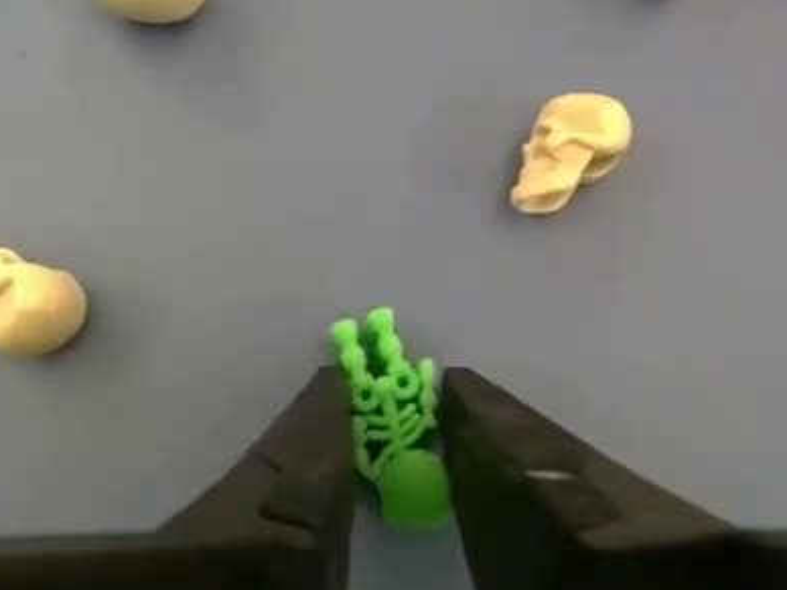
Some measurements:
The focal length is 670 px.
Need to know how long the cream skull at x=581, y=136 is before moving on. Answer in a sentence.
Measured end to end, the cream skull at x=581, y=136 is approximately 0.9 inches.

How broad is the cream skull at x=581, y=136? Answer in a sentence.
The cream skull at x=581, y=136 is roughly 0.6 inches across.

